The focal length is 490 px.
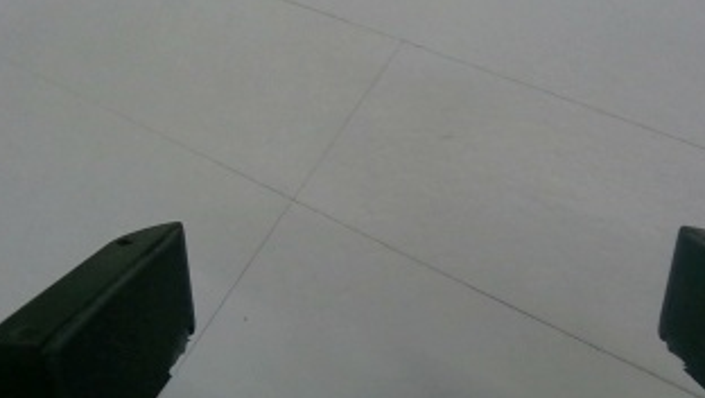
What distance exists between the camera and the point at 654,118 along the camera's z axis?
196mm

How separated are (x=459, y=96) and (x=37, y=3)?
23.0 cm

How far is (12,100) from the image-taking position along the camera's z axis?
24.2 centimetres

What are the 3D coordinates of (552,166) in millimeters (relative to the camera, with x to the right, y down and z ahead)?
(80, -13, 192)

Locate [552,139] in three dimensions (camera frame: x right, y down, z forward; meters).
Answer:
(0.082, -0.024, 0.197)

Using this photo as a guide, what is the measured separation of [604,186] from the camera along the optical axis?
185 mm

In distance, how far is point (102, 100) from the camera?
236mm

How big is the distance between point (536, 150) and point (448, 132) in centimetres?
3.6

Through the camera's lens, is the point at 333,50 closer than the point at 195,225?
No

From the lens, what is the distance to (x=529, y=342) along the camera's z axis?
163 millimetres

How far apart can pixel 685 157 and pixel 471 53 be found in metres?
0.10

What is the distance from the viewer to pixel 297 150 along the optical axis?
21.0 centimetres

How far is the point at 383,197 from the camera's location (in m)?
0.20

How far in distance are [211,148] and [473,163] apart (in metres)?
0.11

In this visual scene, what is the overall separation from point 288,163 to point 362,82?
51 millimetres

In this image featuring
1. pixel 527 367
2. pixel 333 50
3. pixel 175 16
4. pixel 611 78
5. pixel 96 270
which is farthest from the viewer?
pixel 175 16

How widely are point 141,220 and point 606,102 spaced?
19.9 centimetres

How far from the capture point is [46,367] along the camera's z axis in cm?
5.6

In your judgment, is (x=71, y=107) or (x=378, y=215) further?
(x=71, y=107)

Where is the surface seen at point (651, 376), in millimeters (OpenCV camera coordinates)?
(98, 58, 153)

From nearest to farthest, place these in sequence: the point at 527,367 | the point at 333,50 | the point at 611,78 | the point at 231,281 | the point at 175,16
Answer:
the point at 527,367
the point at 231,281
the point at 611,78
the point at 333,50
the point at 175,16

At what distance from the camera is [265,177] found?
20.6cm

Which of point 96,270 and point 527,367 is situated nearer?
point 96,270
